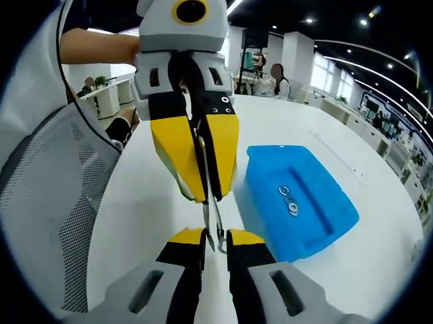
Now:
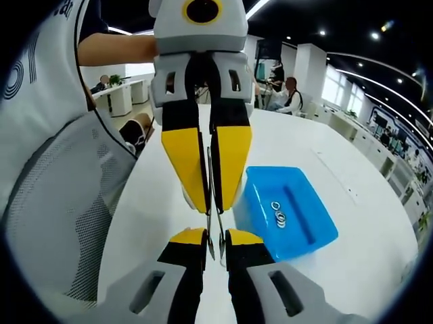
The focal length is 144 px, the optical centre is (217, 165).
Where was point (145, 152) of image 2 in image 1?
[132, 143]
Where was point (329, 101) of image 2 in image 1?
[318, 88]
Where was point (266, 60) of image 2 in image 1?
[253, 49]
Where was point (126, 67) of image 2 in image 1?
[111, 67]
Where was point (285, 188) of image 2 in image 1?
[292, 170]
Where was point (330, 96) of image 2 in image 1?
[319, 83]
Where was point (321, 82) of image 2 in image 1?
[309, 69]
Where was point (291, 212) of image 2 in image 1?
[303, 197]
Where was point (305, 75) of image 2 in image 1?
[293, 63]
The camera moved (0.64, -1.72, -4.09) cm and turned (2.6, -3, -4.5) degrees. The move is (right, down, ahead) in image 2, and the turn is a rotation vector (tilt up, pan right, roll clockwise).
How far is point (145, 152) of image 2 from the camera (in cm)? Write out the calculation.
Same point in image 1: (132, 143)
Lens distortion: too large to triangulate
Estimated depth ≈ 34.5 cm
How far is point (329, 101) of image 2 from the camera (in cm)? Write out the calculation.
Same point in image 1: (318, 88)
Lens distortion: too large to triangulate
Estimated depth ≈ 351.3 cm
